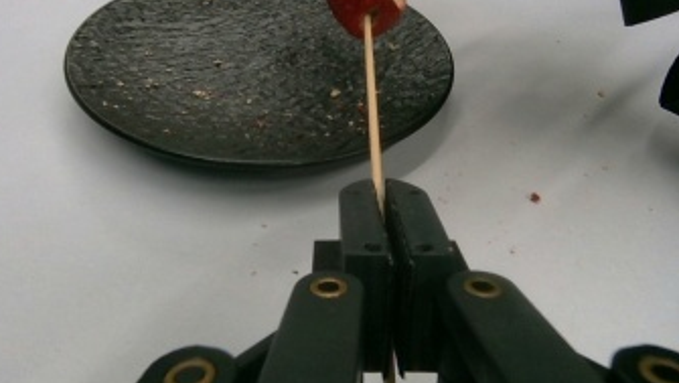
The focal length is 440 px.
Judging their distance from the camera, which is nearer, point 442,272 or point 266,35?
point 442,272

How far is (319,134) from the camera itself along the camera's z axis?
20.7 cm

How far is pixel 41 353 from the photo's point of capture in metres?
0.142

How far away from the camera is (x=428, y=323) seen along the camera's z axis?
0.078 m

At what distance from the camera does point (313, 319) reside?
64 millimetres

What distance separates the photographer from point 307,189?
7.96 inches

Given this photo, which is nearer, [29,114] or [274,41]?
[29,114]

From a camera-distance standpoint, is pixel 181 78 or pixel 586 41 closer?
pixel 181 78

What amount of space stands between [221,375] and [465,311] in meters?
0.036

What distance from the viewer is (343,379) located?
53 mm

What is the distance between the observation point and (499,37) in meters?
0.325

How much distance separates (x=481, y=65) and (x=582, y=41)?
0.099m

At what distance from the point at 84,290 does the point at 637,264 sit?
0.728ft

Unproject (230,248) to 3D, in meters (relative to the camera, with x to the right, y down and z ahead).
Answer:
(-0.044, 0.023, 0.177)

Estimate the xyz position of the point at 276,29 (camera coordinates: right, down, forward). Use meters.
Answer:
(-0.041, -0.105, 0.284)

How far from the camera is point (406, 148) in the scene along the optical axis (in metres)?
0.229

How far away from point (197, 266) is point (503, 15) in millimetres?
310

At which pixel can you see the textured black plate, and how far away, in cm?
(209,71), 24.4 cm
